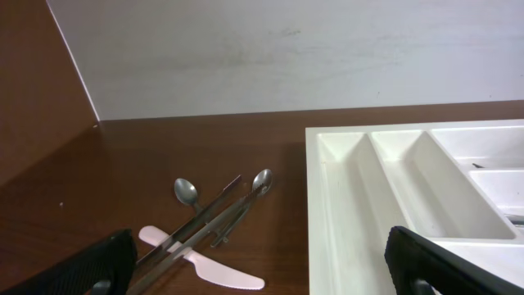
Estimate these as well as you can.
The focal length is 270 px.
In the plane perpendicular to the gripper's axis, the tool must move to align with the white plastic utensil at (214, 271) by 5.0 cm to the left and 16.2 cm down.
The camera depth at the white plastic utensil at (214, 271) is 27.3 cm.
